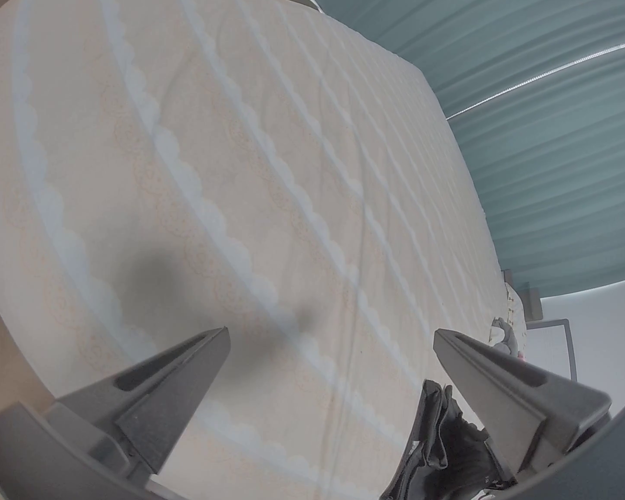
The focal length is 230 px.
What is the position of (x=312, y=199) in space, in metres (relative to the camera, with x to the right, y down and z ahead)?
(0.000, -0.045, 0.200)

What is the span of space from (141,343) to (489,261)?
1.197 m

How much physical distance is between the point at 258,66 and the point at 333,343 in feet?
0.902

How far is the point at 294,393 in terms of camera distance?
15.3cm

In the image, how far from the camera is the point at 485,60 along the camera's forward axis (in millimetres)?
829

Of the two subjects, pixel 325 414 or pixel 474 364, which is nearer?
pixel 474 364

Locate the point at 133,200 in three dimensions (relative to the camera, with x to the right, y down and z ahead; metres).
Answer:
(-0.101, -0.025, 0.107)

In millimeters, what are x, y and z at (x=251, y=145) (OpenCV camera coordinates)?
(-50, -82, 166)

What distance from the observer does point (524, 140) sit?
3.139 ft

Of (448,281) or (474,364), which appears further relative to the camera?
(448,281)

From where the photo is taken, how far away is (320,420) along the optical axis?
0.532ft

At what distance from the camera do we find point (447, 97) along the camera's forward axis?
1.100 m

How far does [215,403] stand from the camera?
0.385ft

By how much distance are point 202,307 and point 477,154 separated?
5.646 ft

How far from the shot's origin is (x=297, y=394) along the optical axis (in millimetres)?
155

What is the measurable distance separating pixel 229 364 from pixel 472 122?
66.90 inches

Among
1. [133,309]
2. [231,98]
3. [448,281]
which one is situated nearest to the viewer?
[133,309]

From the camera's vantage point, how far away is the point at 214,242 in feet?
0.448

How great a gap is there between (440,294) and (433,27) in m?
1.647

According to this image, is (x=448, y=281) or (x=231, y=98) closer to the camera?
(x=231, y=98)

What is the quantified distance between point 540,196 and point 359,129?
66.48 inches

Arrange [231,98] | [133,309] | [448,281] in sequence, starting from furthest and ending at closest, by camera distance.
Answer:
[448,281] → [231,98] → [133,309]

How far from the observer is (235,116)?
0.523ft
